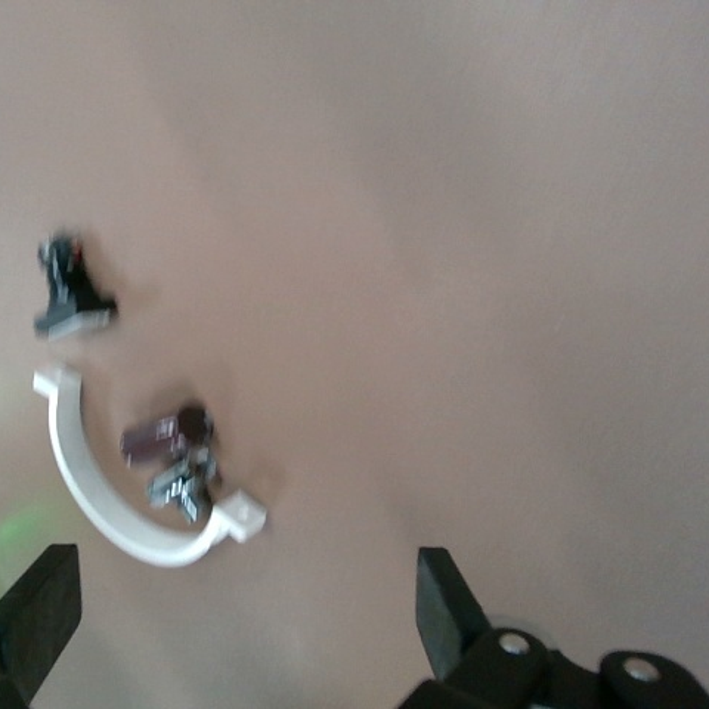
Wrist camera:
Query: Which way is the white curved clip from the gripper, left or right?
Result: The white curved clip lies to the gripper's left.
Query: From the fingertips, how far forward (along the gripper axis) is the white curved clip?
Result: The approach-axis offset between the TCP and the white curved clip is 18.3cm.
